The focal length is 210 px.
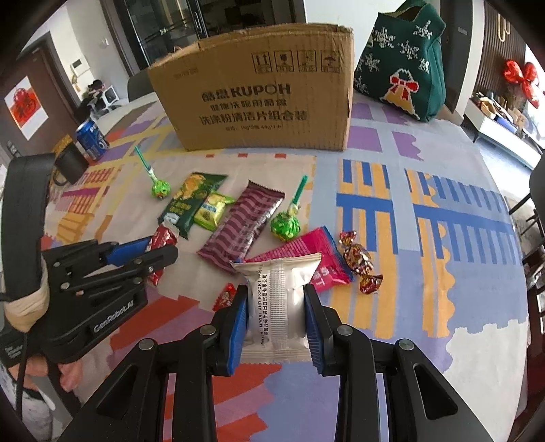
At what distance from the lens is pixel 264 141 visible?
0.249 metres

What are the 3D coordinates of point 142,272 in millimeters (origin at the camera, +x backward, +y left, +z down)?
(-123, 92, 26)

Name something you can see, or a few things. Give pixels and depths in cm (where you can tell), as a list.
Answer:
- dark mug (70, 163)
- green knitted bag (405, 61)
- white snack packet (276, 303): 9.9 cm

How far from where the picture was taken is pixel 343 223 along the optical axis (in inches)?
7.54

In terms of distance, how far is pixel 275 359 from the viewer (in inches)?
3.79

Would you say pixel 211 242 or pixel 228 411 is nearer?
pixel 228 411

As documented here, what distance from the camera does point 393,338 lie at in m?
0.133

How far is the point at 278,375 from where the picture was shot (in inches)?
5.27

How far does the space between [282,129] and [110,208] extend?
0.288 meters

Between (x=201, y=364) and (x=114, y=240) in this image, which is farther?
(x=114, y=240)

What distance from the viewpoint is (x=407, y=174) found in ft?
0.694

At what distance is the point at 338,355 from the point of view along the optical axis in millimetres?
64

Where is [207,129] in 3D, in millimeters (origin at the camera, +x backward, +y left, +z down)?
(-241, 89, -138)

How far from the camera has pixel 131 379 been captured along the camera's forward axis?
0.045 m

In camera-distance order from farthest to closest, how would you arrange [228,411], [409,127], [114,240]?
[409,127] → [114,240] → [228,411]

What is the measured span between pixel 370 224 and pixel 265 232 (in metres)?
0.100

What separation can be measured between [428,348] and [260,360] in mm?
141

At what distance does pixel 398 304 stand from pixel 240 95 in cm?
25.5
